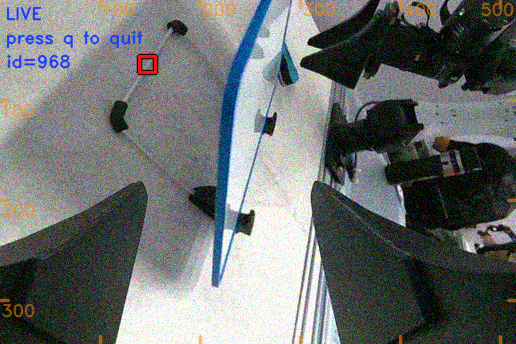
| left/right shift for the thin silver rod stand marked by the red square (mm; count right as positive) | -75 |
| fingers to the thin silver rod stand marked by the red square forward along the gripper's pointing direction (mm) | 179 |
